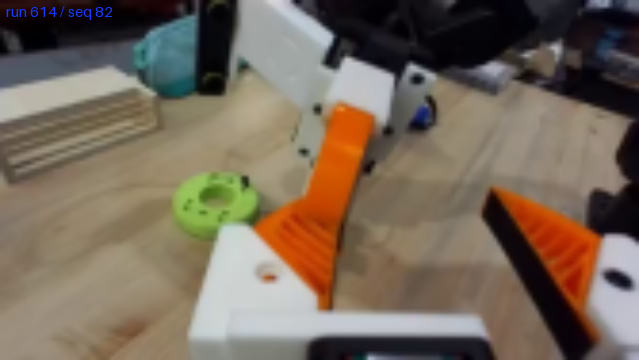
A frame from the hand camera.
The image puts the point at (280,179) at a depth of 45.4 centimeters.
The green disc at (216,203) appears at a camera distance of 39.8 centimeters.
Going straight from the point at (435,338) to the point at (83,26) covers 164.7 centimeters.
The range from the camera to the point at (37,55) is 121.9 centimeters.
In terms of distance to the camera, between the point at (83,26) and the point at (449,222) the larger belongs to the point at (83,26).
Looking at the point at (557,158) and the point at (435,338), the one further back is the point at (557,158).
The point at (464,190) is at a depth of 49.2 centimeters.
